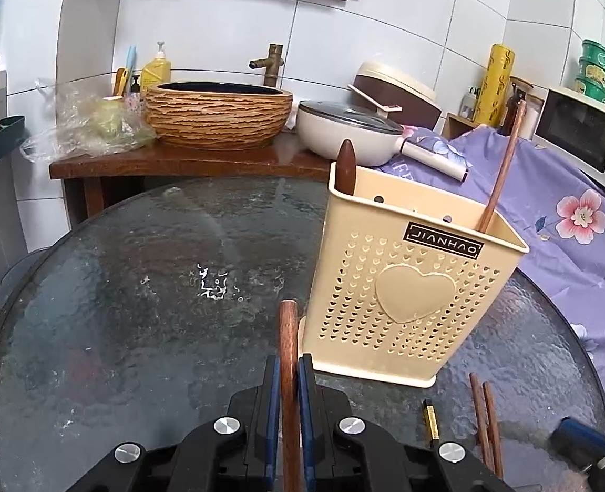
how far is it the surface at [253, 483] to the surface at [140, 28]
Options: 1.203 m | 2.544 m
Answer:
1.203 m
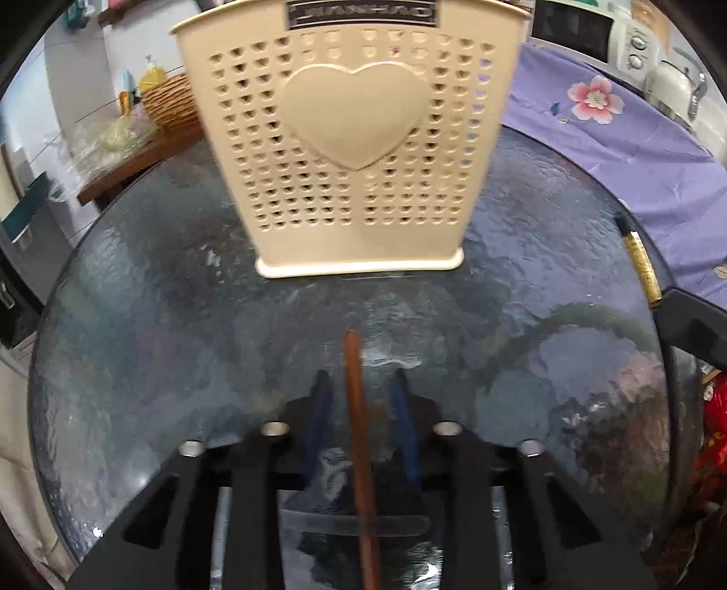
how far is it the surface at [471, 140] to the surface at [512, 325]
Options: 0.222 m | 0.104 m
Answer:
0.104 m
